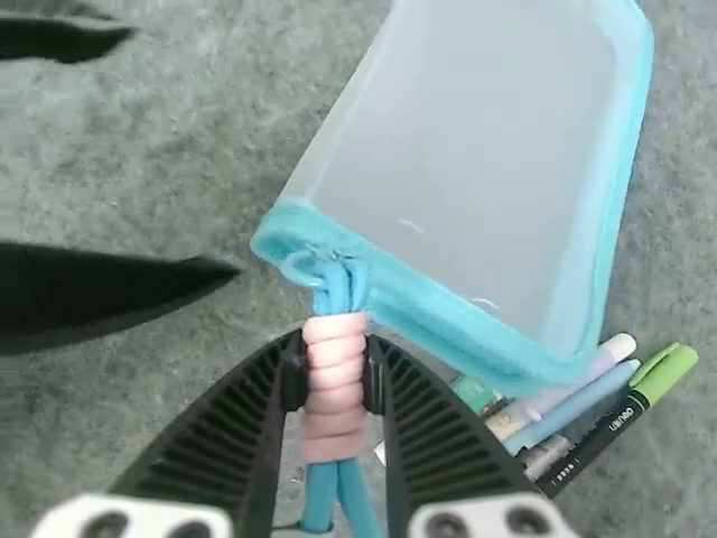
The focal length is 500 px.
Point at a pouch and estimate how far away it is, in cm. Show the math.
Position in the image: (481, 169)
Edges: (309, 145), (622, 208)
Apparent span = sqrt((622 - 309)^2 + (208 - 145)^2) = 319 px
Real span: about 16.9 cm
Distance from the camera = focal length * real span / apparent span = 500 * 16.9 / 319 = 26.5 cm
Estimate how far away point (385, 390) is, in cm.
11.2
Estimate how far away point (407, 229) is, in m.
0.25
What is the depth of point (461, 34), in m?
0.27
